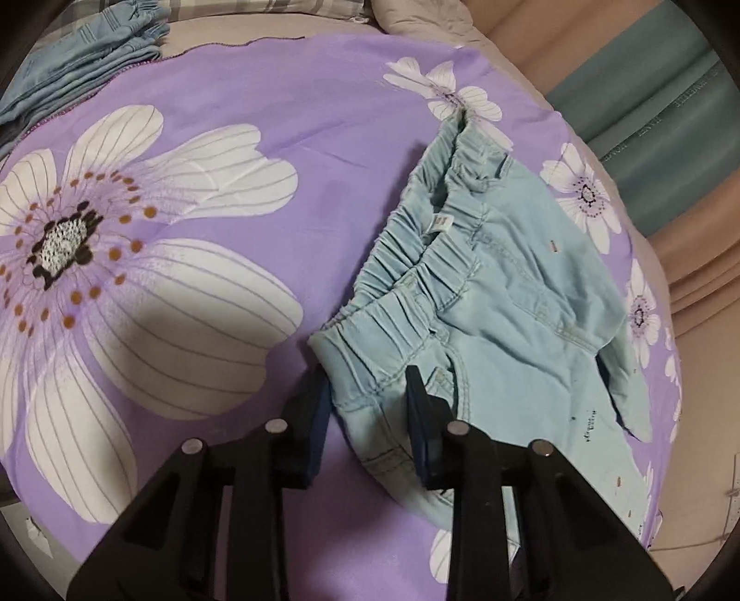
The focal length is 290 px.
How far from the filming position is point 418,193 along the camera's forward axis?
0.156m

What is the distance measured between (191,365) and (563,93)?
1357 millimetres

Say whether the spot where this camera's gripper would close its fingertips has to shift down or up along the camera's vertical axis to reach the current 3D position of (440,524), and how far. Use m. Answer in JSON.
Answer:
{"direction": "down", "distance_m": 0.071}

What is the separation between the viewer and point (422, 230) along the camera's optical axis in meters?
0.151

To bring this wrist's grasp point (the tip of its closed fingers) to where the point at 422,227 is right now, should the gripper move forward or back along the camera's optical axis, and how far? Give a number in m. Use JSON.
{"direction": "forward", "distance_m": 0.021}

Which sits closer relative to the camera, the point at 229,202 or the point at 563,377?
the point at 229,202

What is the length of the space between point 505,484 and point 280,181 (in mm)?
172

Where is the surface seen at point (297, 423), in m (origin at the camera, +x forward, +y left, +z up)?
(0.078, 0.022, -0.037)

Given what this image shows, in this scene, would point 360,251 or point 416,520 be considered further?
point 360,251

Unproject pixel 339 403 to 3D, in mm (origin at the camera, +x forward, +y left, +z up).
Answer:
(103, 12, -39)

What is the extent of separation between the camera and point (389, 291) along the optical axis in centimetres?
12.5

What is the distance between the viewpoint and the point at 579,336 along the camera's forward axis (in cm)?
18.0

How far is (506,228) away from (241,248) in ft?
0.563

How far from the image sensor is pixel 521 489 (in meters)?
0.059

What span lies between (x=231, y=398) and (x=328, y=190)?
126 millimetres

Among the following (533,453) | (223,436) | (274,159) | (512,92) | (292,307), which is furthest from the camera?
(512,92)

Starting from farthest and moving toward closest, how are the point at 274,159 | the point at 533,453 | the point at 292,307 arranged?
the point at 274,159, the point at 292,307, the point at 533,453

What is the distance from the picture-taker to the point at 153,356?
0.084 metres

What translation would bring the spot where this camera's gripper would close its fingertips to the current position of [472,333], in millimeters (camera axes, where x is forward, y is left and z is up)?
(12, -53, 18)

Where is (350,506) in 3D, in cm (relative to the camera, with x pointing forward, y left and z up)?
(9.6, 0.9, -8.5)

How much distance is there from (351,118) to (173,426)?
245mm

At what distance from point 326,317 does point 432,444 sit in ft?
0.245

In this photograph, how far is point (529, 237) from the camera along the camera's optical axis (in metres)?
0.193

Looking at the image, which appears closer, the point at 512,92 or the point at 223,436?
the point at 223,436

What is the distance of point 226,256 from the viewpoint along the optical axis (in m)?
0.115

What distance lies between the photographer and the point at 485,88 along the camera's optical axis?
39.0 centimetres

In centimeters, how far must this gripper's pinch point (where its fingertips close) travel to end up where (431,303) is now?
4.5
